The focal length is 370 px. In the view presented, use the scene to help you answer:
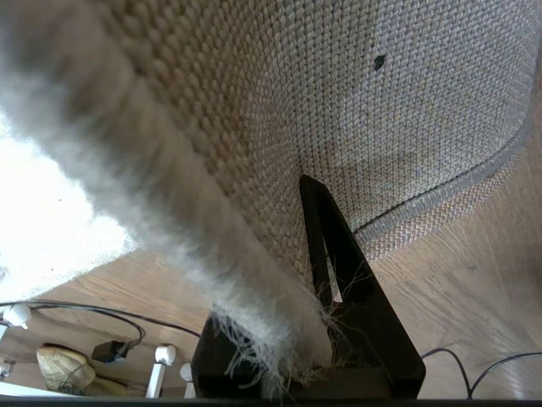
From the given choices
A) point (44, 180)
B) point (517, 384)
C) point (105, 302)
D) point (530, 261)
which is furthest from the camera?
point (517, 384)

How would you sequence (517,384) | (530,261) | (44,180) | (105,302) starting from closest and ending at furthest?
(44,180) < (530,261) < (105,302) < (517,384)

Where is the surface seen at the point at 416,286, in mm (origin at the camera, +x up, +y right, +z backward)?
(-126, 222, -567)

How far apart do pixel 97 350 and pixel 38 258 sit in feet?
1.688

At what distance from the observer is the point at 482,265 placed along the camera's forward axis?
19.92 inches

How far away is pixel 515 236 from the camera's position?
0.453 m

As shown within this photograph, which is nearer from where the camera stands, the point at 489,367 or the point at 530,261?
the point at 530,261

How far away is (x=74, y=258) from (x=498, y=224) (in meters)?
0.579

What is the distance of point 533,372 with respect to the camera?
774 mm

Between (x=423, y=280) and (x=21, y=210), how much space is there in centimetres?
56.3

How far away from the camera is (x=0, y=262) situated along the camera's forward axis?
572 mm

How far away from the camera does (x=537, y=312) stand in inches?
23.17

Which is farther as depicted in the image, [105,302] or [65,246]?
[105,302]

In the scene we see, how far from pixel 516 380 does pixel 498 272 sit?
0.477m

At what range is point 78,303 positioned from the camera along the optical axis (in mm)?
707

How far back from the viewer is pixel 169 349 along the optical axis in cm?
87.8

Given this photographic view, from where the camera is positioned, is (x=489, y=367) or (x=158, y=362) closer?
(x=489, y=367)

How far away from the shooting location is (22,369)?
1259 mm

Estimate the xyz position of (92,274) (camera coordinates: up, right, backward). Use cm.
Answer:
(-11.7, -29.5, -59.4)

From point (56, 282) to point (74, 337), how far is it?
1.165ft

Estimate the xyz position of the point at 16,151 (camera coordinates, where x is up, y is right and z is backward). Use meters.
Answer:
(0.054, -0.262, -0.365)

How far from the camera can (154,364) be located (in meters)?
0.958

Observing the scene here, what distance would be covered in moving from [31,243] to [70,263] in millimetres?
64
